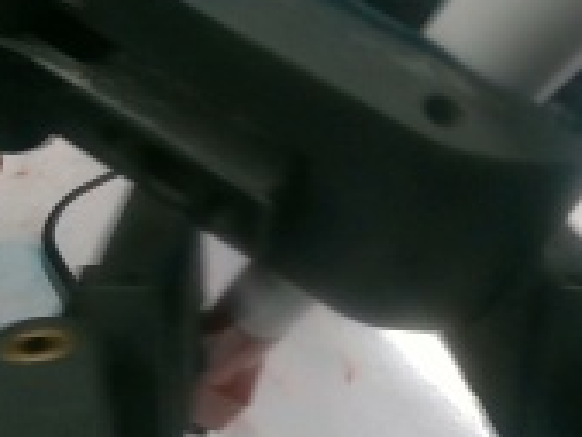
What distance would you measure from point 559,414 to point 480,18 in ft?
0.13

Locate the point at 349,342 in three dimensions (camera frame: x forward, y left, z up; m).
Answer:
(0.172, -0.013, -0.028)

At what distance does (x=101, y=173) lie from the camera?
0.23 meters

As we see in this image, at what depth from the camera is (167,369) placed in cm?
7.7

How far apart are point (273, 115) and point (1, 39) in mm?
28

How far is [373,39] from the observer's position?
0.07 m

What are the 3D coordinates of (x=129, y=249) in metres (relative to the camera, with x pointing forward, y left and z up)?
(0.080, 0.017, -0.003)

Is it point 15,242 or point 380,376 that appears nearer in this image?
point 380,376

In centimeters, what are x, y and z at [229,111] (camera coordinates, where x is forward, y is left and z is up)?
(6.8, 0.6, 1.0)

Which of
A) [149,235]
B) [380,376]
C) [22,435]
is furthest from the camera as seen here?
[380,376]

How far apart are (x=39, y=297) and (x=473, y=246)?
0.511 feet

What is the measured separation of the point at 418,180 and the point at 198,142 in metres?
0.02

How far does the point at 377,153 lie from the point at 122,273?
3.0 cm

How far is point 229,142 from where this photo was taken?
0.220 feet

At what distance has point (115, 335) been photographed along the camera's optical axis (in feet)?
0.24

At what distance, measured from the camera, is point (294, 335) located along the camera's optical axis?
175 millimetres

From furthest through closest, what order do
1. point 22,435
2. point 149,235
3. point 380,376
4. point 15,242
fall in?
point 15,242 > point 380,376 > point 149,235 > point 22,435

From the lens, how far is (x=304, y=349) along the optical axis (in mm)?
172

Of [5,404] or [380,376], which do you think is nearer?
[5,404]

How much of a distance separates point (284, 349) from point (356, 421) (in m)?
0.02

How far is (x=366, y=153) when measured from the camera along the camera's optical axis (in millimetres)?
63

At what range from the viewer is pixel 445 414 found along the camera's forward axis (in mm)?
158
